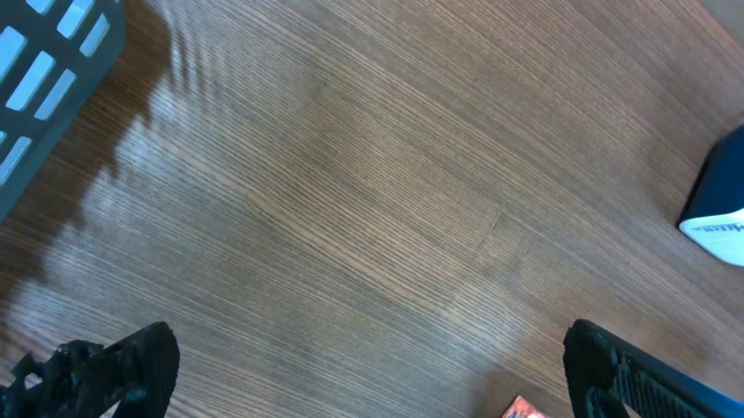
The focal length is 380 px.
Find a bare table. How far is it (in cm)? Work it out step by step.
Position in the image: (348, 174)
Edge pixels: (15, 209), (679, 209)
Span in the image = 679 - 15 = 664 px
Actual span: about 50.1 cm
Distance from the camera = focal length * actual span / span in the image = 380 * 50.1 / 664 = 28.7 cm
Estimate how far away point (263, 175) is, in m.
0.249
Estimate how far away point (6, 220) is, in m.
0.212
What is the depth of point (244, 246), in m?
0.245
